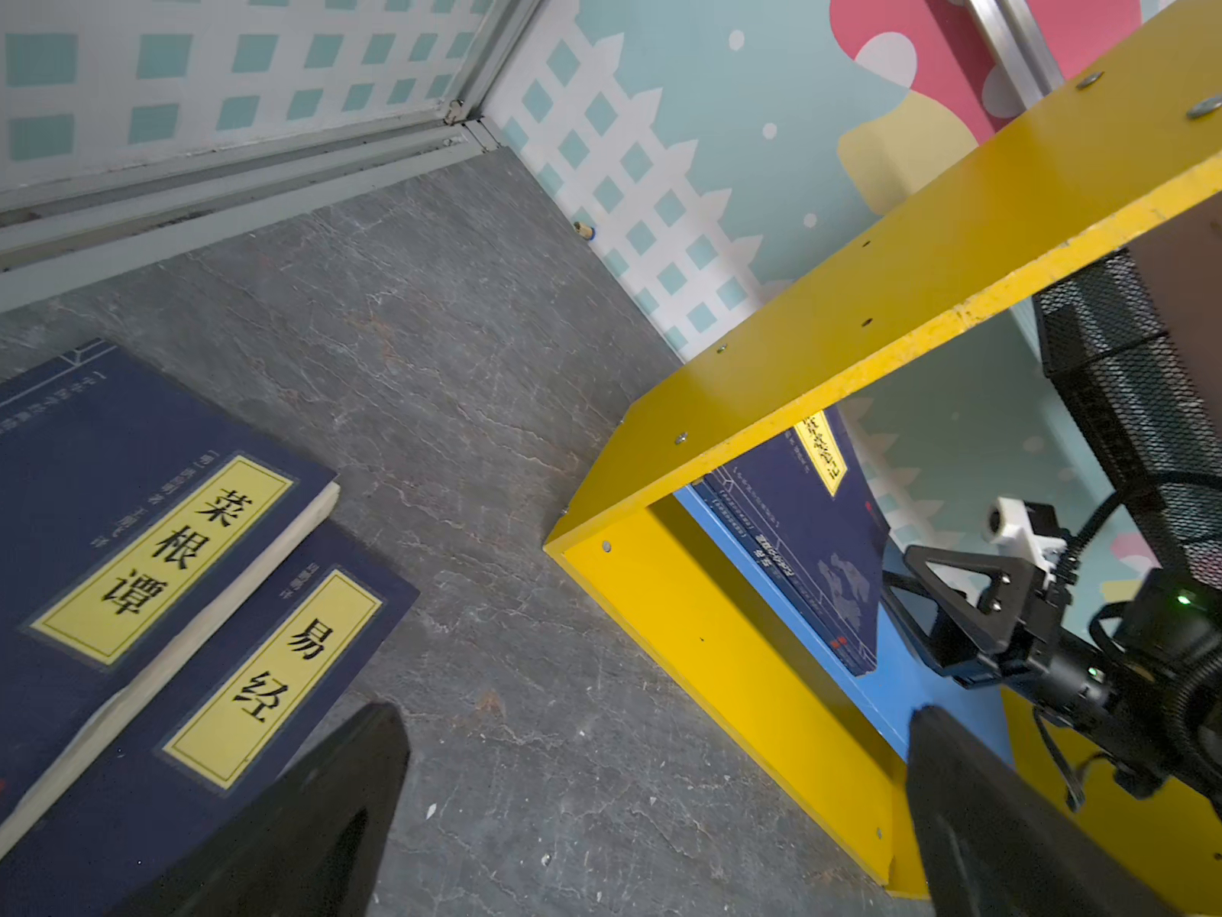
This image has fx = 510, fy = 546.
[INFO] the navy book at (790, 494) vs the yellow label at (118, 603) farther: the navy book
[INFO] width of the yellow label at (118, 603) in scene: 3.2 centimetres
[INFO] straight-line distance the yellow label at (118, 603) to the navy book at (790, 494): 35.2 centimetres
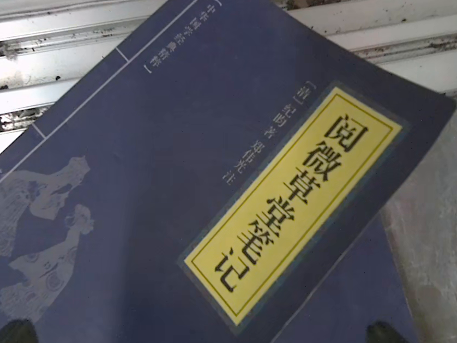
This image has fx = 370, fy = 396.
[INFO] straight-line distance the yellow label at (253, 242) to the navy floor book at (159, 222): 3.9 centimetres
